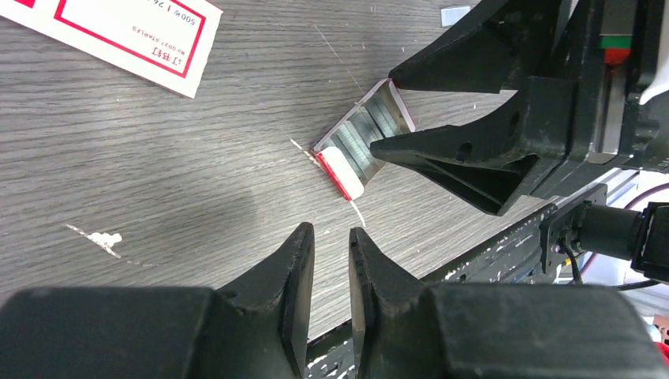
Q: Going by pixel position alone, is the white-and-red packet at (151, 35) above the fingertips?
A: yes
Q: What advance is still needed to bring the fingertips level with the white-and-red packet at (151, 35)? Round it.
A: about 4 centimeters
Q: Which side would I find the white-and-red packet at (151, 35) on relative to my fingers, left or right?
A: left
